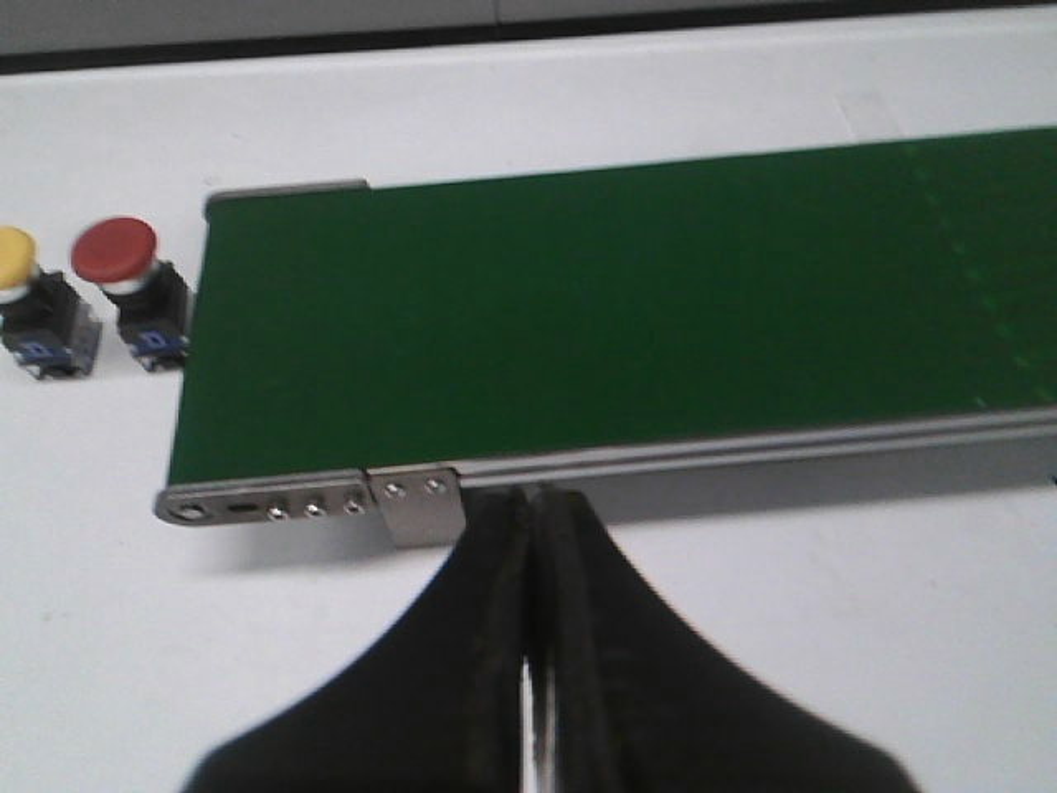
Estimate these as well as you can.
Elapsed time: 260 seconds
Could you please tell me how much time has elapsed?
The elapsed time is 260 seconds.
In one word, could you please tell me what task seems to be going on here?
Unclear
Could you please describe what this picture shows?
A dark gripper points toward a green conveyor belt with metal edges on a white surface, with a red and a yellow push button to its left.
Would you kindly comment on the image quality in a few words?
Slightly blurry and grainy
How far into the scene is the green conveyor belt at (628, 298), counting from the camera?
Roughly 0.353 meters
0.05 meters wide hole, the red button at (121, 251) pass or not
Return a boolean.
True
